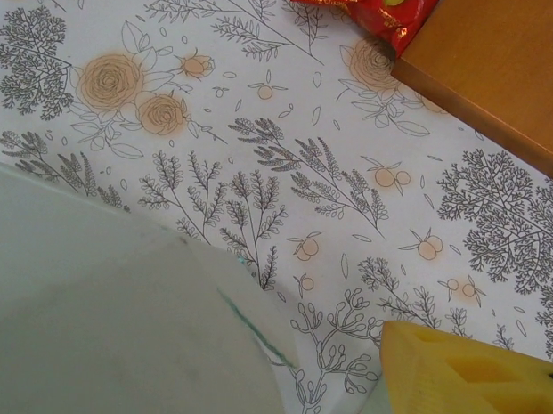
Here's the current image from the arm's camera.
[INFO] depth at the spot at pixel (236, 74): 0.219 metres
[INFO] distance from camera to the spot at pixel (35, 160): 0.208 metres
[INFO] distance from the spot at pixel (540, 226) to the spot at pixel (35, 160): 0.301 metres
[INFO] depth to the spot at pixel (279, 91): 0.217 metres
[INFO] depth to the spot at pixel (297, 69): 0.220 metres
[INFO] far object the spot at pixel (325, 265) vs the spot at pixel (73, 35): the spot at pixel (73, 35)
